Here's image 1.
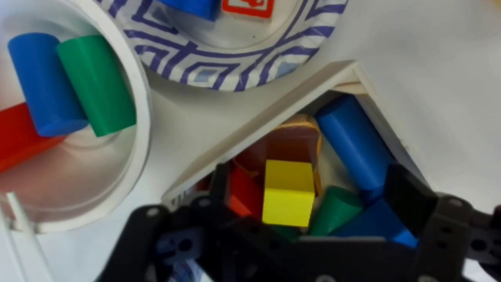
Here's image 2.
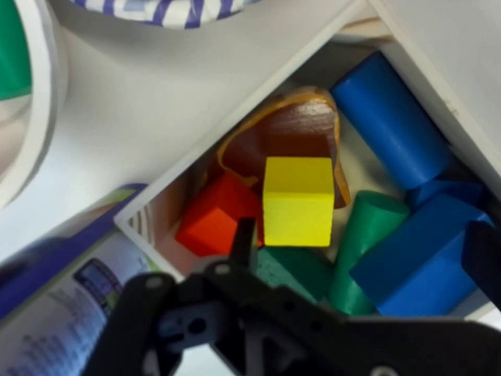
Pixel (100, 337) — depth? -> 9.2 cm.
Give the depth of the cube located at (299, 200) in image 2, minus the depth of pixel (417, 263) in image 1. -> 8.5 cm.
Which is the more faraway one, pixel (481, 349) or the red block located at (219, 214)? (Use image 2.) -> The red block located at (219, 214).
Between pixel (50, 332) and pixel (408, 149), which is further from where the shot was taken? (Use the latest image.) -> Pixel (408, 149).
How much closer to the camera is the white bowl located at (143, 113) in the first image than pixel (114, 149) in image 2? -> 6.6 cm.
